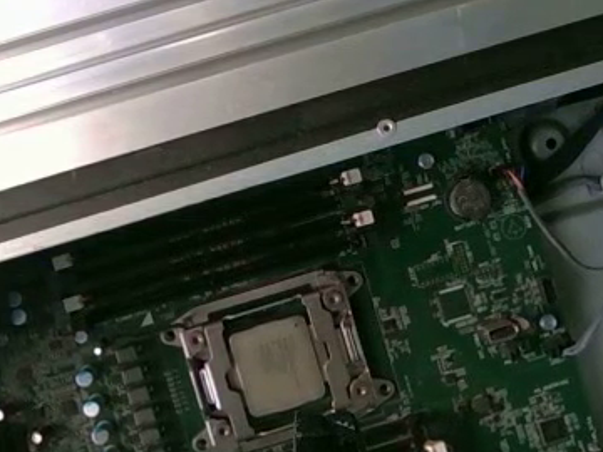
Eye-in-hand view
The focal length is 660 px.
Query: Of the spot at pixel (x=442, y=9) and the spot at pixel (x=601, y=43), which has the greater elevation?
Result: spot at pixel (x=601, y=43)
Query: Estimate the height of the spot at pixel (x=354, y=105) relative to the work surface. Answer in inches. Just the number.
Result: 7
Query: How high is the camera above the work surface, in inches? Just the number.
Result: 14
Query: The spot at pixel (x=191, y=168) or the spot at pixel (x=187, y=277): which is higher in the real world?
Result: spot at pixel (x=191, y=168)
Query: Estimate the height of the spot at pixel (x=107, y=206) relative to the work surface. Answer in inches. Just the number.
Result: 7
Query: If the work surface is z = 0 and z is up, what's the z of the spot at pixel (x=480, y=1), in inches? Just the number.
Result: 0
